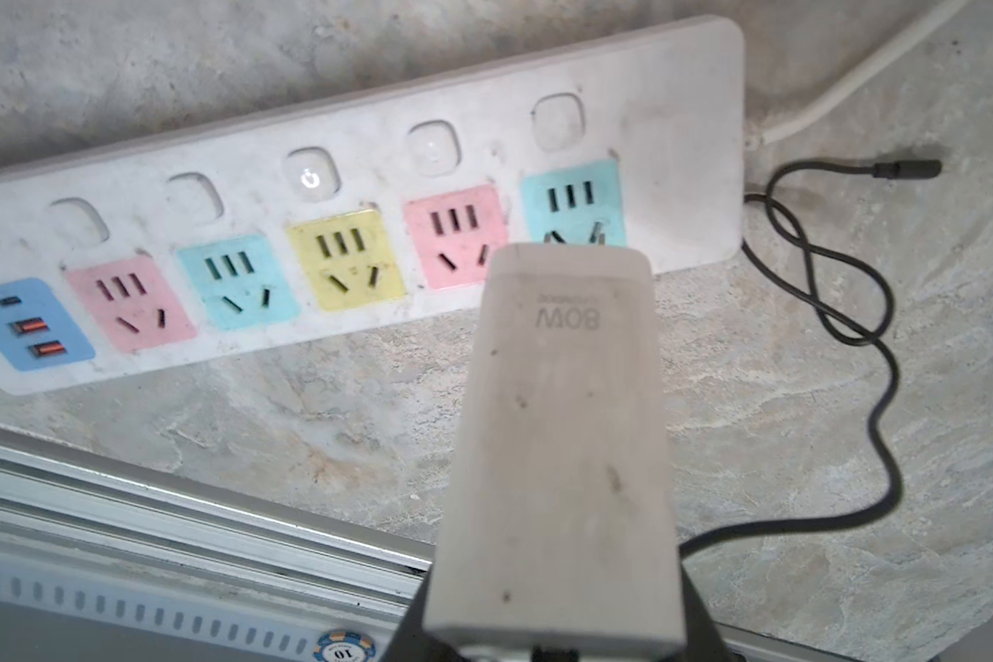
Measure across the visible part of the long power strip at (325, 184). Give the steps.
Physical size ≈ 8.1 cm
Edge pixels: (308, 105), (357, 331)
Size in the image = √((357 - 308)² + (331 - 105)²) = 231 px
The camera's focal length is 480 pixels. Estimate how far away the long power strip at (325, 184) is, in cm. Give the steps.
Distance from the camera = focal length · physical size / size in the image = 480 · 8.1 / 231 = 16.8 cm
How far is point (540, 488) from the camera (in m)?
0.07
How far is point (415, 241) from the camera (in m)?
0.18
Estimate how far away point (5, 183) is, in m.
0.17
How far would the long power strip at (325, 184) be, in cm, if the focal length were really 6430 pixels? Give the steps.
Distance from the camera = focal length · physical size / size in the image = 6430 · 8.1 / 231 = 225.5 cm
